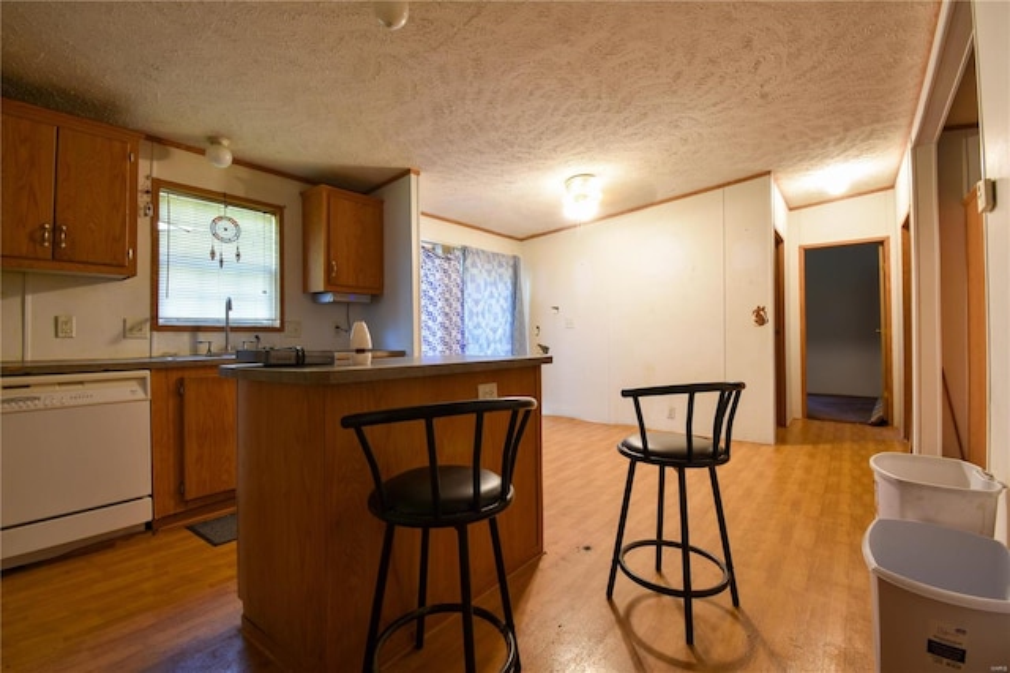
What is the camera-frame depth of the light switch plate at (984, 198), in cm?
124.1
